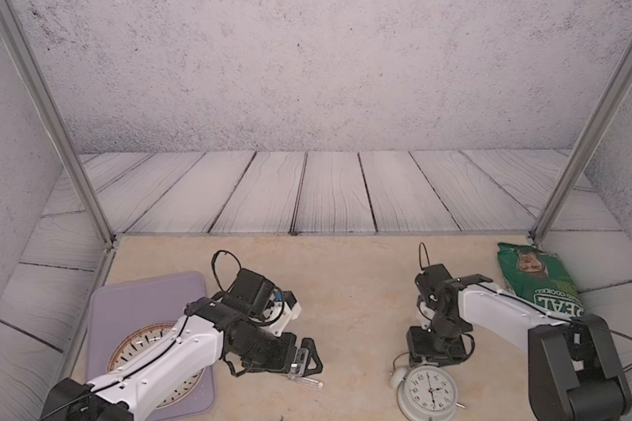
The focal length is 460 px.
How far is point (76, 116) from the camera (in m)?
1.009
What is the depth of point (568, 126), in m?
1.028
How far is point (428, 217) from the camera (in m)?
1.232
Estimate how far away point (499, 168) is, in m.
1.118
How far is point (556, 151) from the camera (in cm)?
107.7
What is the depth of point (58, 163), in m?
1.052
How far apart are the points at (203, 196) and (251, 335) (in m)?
0.575
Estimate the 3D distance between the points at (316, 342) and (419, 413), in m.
0.263
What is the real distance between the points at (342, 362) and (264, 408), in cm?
19.2
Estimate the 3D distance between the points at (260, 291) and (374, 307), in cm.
44.2
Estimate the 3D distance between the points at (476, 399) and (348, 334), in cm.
29.4
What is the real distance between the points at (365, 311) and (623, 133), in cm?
65.8
